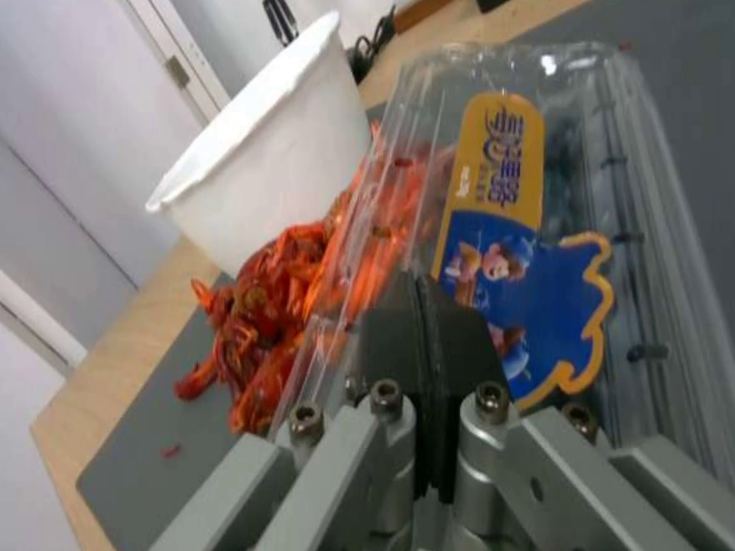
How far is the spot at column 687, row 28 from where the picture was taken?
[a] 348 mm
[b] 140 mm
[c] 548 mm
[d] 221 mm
[d]
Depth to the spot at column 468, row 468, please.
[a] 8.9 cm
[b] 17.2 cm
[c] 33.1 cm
[a]
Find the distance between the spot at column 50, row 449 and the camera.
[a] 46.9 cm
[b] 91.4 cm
[a]
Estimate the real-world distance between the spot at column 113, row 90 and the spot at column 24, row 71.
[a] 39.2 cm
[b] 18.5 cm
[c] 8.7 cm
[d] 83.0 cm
[b]
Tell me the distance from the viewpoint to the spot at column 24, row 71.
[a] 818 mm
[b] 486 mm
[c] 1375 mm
[a]
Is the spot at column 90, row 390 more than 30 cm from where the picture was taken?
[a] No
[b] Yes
[b]
